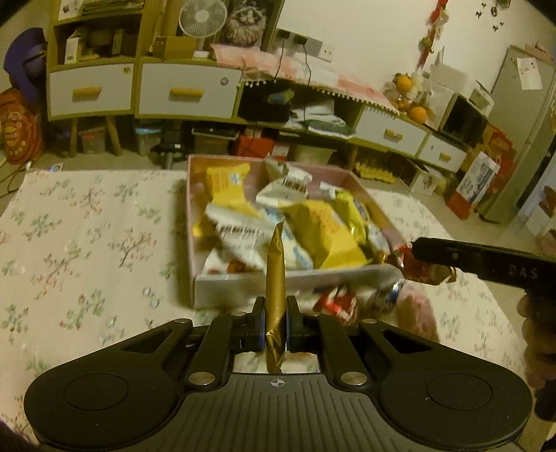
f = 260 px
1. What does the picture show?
A robot gripper hovers over a flower-patterned cloth with a box of yellow and white packets on it, in a room with white-fronted drawers behind.
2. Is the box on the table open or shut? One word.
Open
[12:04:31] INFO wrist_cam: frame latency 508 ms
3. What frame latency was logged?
508 ms
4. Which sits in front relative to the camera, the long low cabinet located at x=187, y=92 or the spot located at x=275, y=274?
the spot located at x=275, y=274
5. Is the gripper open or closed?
The gripper looks open, with its two jaws spread apart.
